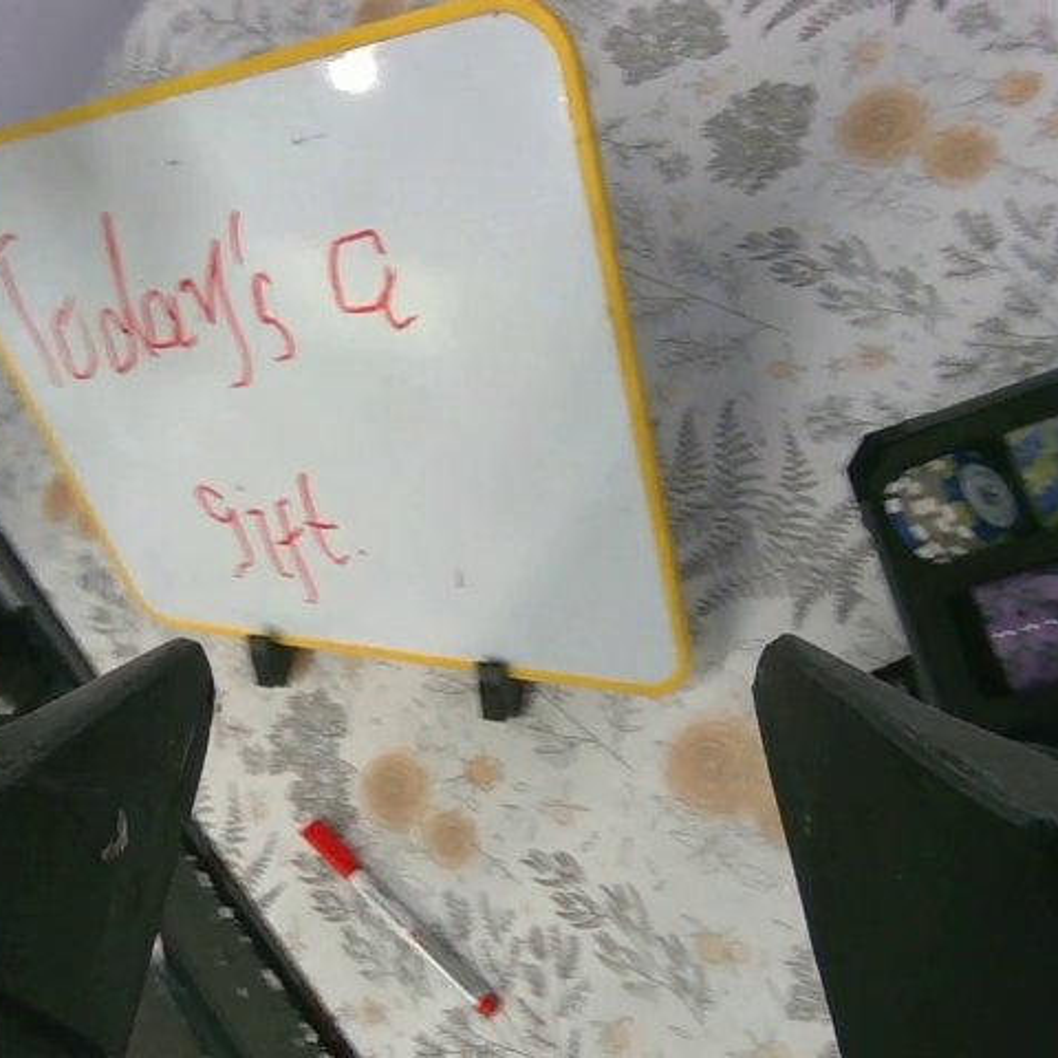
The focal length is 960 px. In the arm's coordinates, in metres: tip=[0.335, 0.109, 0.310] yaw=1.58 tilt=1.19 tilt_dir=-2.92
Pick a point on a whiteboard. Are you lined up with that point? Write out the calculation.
Whiteboard: pixel (492, 419)
Where the gripper would land if lowered straight down: (824, 744)
Gap right in the picture ≈ -0.091 m
Gap up in the picture ≈ 0.121 m
Picture right, in the arm's axes = (cos(yaw), sin(yaw)) = (cos(1.58), sin(1.58)) = (-0.009, 1.000)
Picture up, in the arm's axes = (-sin(yaw), cos(yaw)) = (-1.000, -0.009)
Move = gap right × picture right + gap up × picture up = -0.091 × (-0.009, 1.000) + 0.121 × (-1.000, -0.009) = (-0.120, -0.092) m
Target = tip + move = (0.335, 0.109) + (-0.120, -0.092) = (0.215, 0.017) m
Distance to move = √((-0.120)² + (-0.092)²) = 0.151 m
Lined up (within 0.02 m)? 0.151 ≥ 0.02, so no
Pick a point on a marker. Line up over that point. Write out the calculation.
Marker: pixel (400, 915)
Where the gripper would land if lowered straight down: (824, 744)
Gap right in the picture ≈ -0.217 m
Gap up in the picture ≈ -0.080 m
Picture right, in the arm's axes = (cos(yaw), sin(yaw)) = (cos(1.58), sin(1.58)) = (-0.009, 1.000)
Picture up, in the arm's axes = (-sin(yaw), cos(yaw)) = (-1.000, -0.009)
Move = gap right × picture right + gap up × picture up = -0.217 × (-0.009, 1.000) + (-0.080) × (-1.000, -0.009) = (0.082, -0.216) m
Target = tip + move = (0.335, 0.109) + (0.082, -0.216) = (0.417, -0.107) m
Distance to move = √(0.082² + (-0.216)²) = 0.231 m
Lined up to begin with (within 0.02 m)? 0.231 ≥ 0.02, so no
